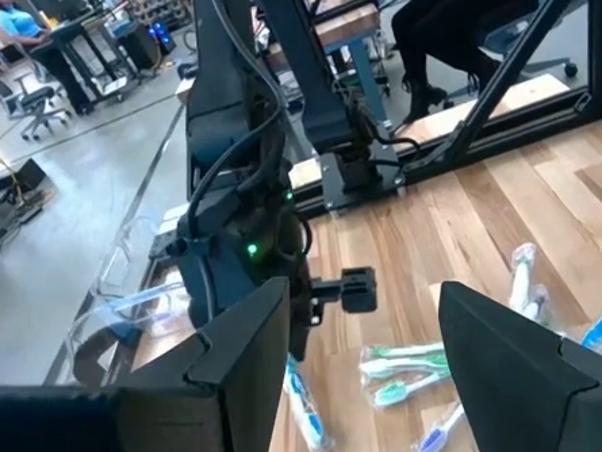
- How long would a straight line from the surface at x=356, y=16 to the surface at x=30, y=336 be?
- 92.7 inches
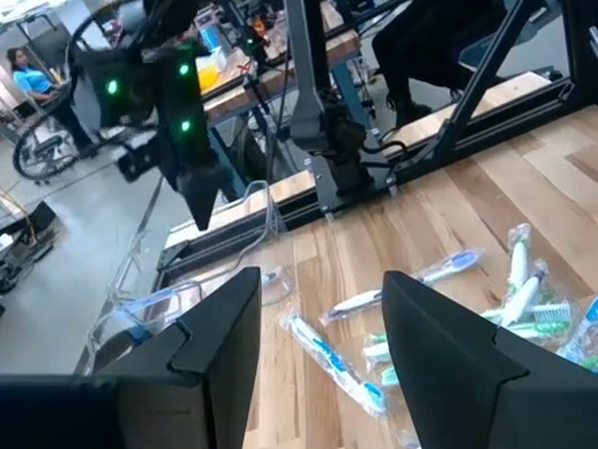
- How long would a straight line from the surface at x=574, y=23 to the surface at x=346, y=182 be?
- 14.7 inches
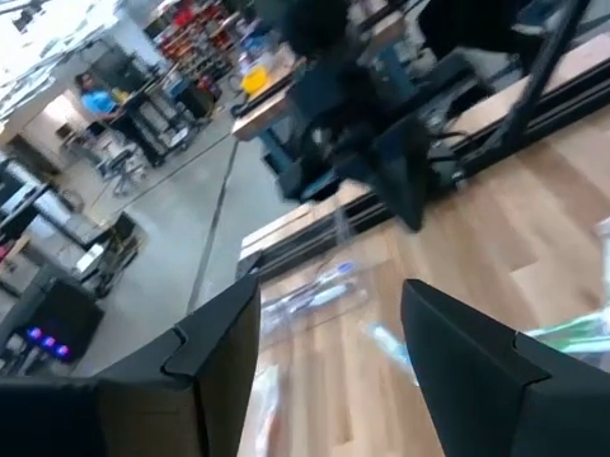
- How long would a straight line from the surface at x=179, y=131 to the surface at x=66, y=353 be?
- 142.2 inches
